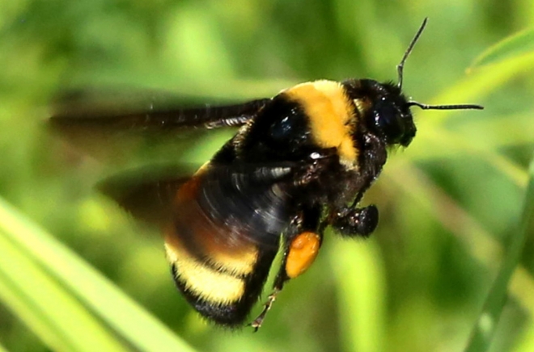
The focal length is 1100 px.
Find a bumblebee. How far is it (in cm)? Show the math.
Location: (268, 184)
Endpoints: (167, 245), (481, 106)
Apparent span = √((481 − 167)² + (245 − 106)²) = 343 px
Real span ≈ 2.5 cm
Distance from the camera = focal length × real span / apparent span = 1100 × 2.5 / 343 = 8.0 cm
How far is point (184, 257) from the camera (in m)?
0.08
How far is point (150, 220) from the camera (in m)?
0.08
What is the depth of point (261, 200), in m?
0.08
